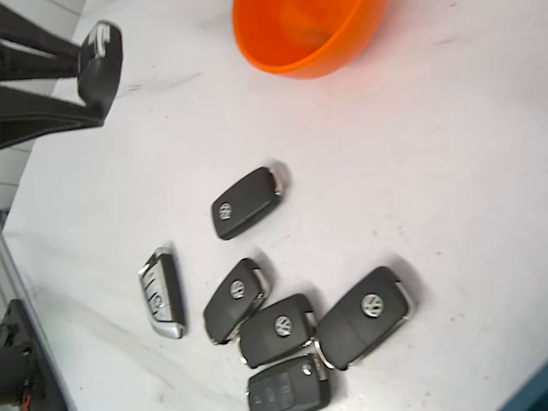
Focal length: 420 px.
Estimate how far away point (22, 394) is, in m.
0.49
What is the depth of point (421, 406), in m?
0.24
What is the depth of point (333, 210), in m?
0.29
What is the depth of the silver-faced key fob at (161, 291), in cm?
35.2
